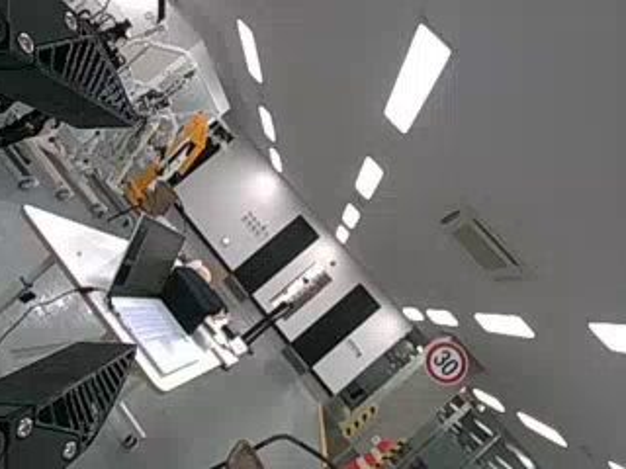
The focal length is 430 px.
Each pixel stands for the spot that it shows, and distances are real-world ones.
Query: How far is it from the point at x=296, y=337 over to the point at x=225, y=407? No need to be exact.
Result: 581 cm.
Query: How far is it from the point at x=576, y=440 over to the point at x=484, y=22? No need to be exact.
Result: 611 cm.
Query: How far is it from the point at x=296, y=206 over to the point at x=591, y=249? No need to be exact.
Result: 660 cm.
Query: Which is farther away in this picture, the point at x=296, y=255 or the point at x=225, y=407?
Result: The point at x=296, y=255.
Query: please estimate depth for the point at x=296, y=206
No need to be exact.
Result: 908 cm.
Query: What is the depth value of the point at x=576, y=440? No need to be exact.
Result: 606 cm.
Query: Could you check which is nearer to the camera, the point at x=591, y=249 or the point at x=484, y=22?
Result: The point at x=484, y=22.
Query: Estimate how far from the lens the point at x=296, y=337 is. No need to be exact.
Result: 935 cm.
